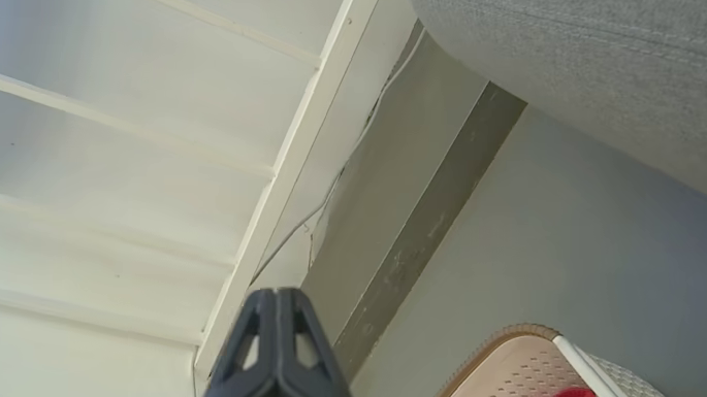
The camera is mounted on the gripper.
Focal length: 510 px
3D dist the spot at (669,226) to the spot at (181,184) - 83.9 cm
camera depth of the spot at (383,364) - 85.9 cm
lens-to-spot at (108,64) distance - 92.4 cm
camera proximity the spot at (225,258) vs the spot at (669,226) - the spot at (669,226)
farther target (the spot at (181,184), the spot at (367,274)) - the spot at (181,184)
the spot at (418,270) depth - 85.2 cm
